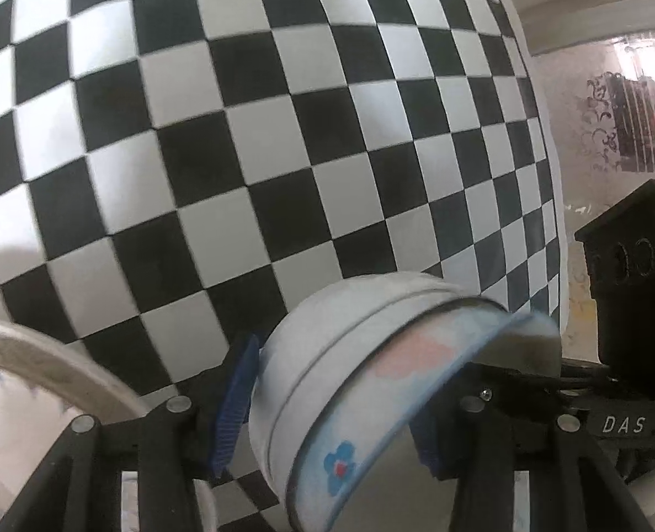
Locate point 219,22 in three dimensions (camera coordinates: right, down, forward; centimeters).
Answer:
(-5.6, -12.6, 13.5)

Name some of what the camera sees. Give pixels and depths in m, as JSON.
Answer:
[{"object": "black-and-white checkered cloth", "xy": [223, 106], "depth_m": 0.147}]

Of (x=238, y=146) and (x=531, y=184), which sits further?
(x=531, y=184)

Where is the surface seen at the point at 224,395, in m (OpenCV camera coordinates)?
(-0.028, 0.035, 0.083)

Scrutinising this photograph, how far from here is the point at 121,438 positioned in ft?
0.214

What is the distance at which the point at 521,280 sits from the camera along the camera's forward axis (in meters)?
0.277

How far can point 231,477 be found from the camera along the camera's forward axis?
0.182 meters

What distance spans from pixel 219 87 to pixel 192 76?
0.015m

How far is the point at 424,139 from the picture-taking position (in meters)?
0.202

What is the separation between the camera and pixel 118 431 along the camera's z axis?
0.220ft

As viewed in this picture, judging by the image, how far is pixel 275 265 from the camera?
6.84 inches

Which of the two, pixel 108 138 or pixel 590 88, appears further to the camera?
pixel 590 88

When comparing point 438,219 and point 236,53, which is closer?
point 236,53

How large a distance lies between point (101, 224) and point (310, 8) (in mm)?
164

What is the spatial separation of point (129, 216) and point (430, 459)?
6.05 inches

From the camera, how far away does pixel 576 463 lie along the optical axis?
0.049 metres

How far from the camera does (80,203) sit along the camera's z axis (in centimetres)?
12.6

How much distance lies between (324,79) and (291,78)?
19 mm
